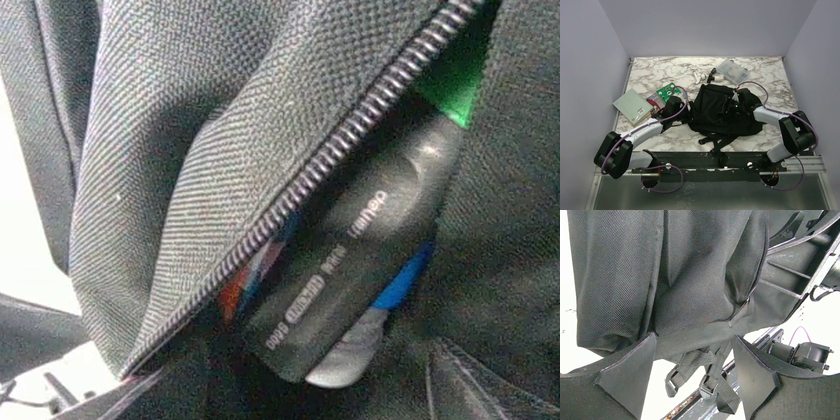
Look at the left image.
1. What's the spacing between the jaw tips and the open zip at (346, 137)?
approx. 2.8 inches
